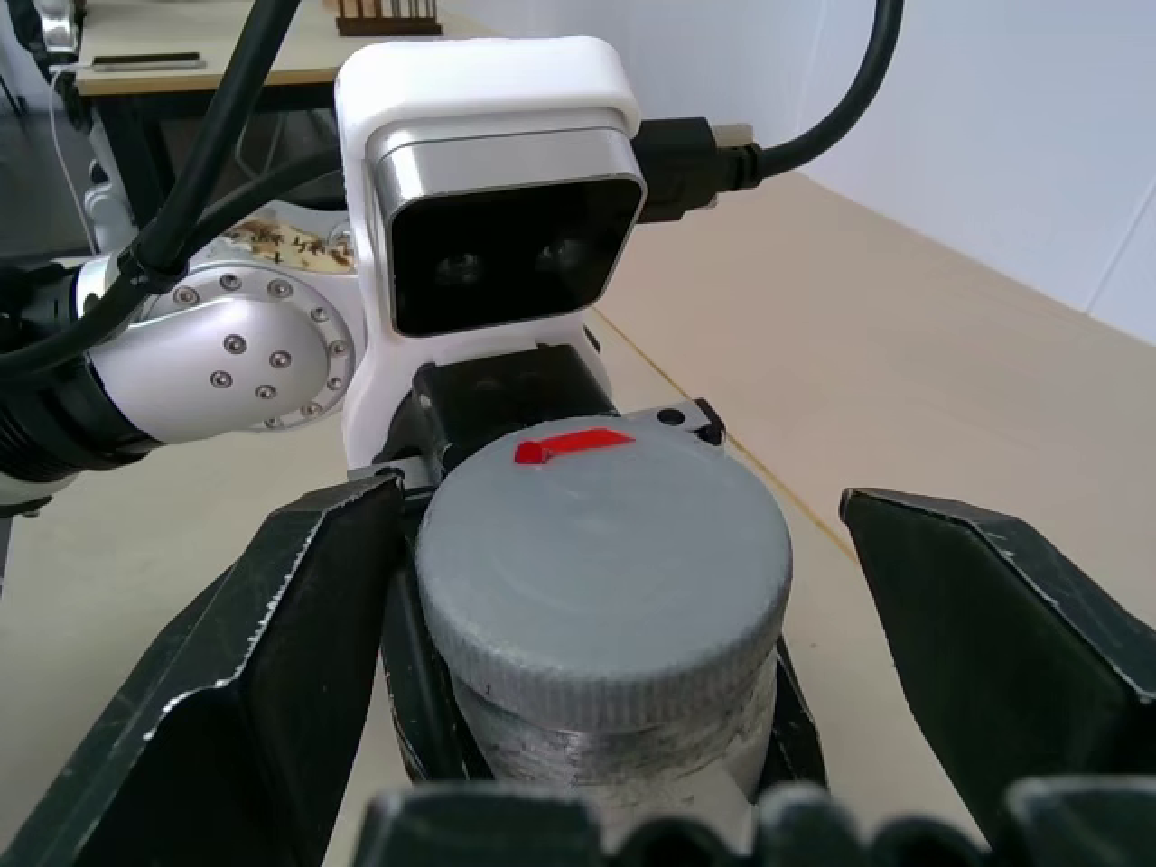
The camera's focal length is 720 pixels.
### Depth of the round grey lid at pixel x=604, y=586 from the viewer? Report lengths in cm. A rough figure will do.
approximately 8 cm

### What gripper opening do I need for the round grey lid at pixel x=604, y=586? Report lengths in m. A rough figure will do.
approximately 0.04 m

